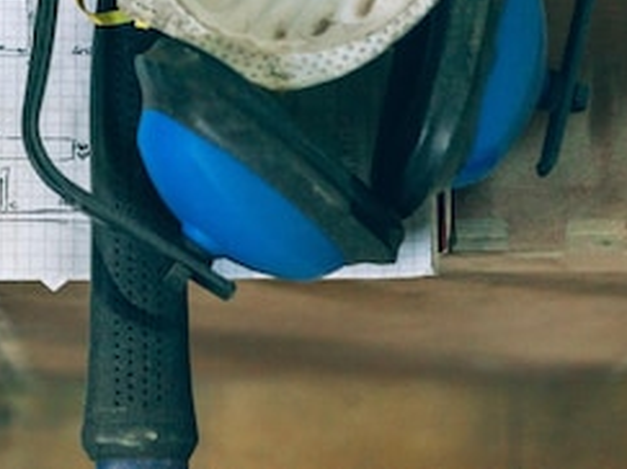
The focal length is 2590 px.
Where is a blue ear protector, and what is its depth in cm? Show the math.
Location: (344, 124)
Edge pixels: (50, 186), (587, 32)
Apparent size = sqrt((587 - 50)^2 + (186 - 32)^2) = 559 px
Actual size ≈ 17.9 cm
Depth = focal length * actual size / apparent size = 2590 * 17.9 / 559 = 82.9 cm
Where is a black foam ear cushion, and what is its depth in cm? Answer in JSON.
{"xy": [442, 76], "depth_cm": 82.9}
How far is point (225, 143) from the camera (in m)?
0.813
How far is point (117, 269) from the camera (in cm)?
86.6
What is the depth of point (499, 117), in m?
0.844
